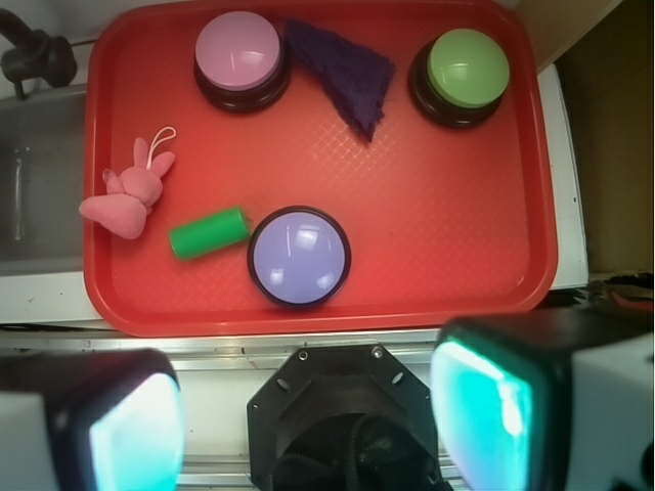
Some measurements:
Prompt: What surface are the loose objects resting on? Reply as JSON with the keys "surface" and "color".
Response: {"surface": "tray", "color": "red"}

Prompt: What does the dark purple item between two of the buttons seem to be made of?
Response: It seems to be made of soft fabric.

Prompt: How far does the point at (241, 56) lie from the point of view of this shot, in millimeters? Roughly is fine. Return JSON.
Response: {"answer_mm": 302}

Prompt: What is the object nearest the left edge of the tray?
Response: A pink plush bunny

